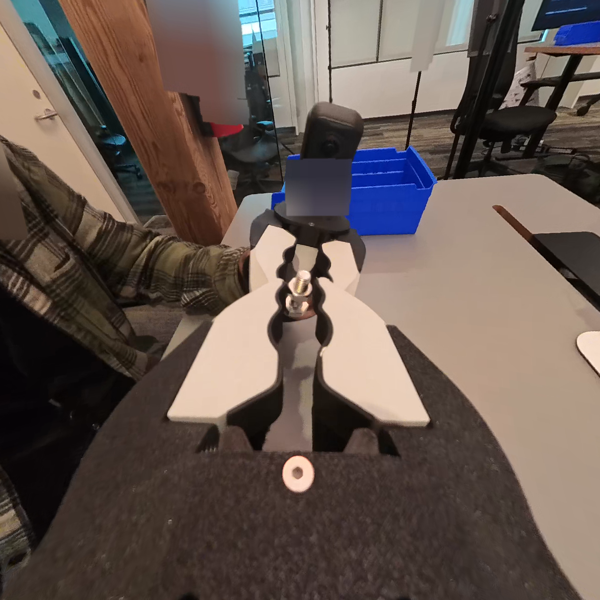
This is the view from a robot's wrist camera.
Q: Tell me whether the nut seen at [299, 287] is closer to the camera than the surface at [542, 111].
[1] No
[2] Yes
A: [2] Yes
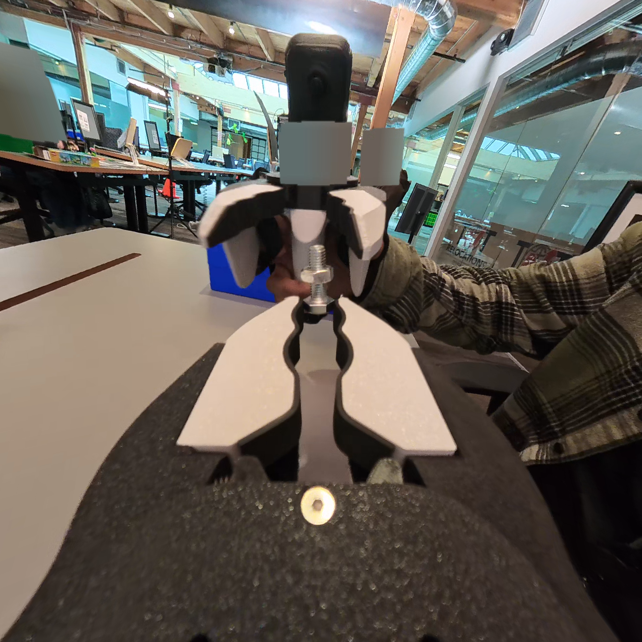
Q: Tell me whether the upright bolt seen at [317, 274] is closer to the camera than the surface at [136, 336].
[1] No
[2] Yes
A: [2] Yes
